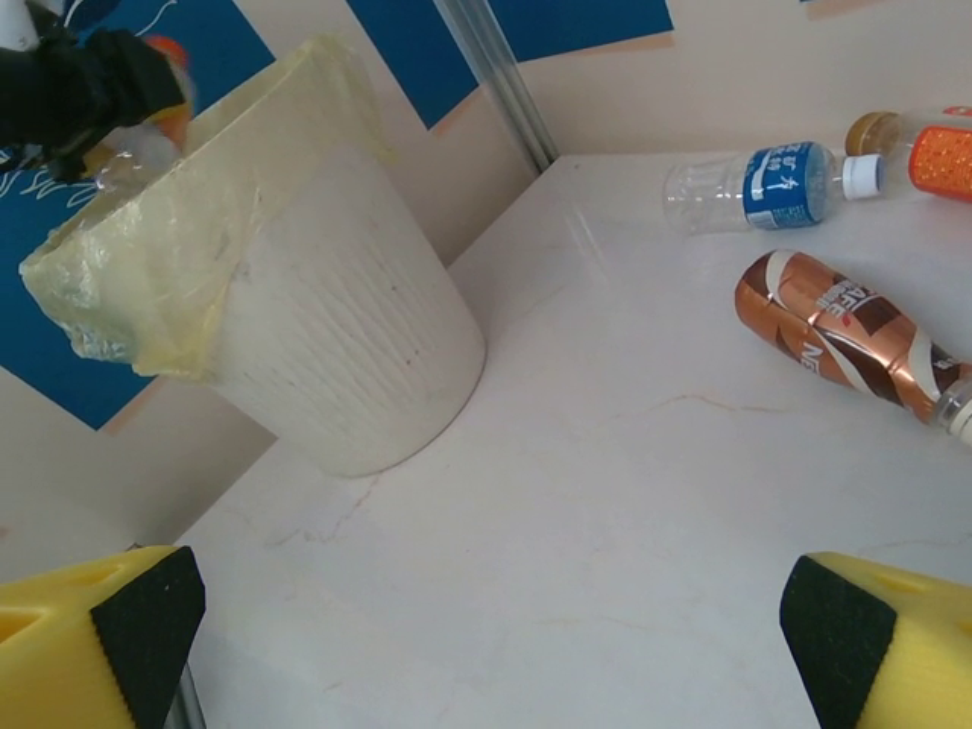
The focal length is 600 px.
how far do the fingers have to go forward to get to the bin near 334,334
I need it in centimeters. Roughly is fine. 34 centimeters.
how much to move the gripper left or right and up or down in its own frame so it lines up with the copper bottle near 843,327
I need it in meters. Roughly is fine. Right: 0.20 meters, then down: 0.06 meters.
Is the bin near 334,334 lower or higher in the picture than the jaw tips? Higher.
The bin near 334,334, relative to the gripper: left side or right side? Left.
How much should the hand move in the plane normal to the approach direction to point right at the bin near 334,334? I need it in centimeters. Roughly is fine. Left: 12 centimeters, then down: 11 centimeters.
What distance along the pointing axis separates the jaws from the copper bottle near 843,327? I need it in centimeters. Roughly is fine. 24 centimeters.
